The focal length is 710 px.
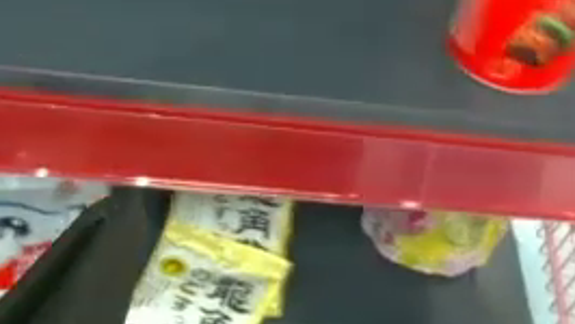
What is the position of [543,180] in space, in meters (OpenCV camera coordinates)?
(0.124, 0.009, 0.333)

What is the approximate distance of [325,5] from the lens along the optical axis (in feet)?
1.23

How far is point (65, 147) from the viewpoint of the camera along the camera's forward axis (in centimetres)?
34.0

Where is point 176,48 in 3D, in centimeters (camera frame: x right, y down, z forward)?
(-5.0, -5.2, 34.9)

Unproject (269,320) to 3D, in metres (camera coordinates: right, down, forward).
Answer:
(-0.017, 0.162, 0.713)

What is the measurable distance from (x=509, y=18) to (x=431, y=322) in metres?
0.47

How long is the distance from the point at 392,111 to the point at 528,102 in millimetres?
68

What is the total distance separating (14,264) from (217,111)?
1.474ft

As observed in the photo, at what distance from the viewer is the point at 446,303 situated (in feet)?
2.40

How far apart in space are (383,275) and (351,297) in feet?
0.15

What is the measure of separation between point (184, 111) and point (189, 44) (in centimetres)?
3.7

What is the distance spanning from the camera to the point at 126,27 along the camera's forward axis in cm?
35.7

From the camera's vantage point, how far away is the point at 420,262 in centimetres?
74.0

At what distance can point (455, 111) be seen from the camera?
0.33 m

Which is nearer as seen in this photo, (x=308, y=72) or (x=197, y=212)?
(x=308, y=72)

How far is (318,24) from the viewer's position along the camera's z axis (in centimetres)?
36.5

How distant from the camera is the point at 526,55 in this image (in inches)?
12.58

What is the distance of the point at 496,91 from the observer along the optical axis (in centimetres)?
33.9

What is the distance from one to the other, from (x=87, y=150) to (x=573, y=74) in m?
0.24
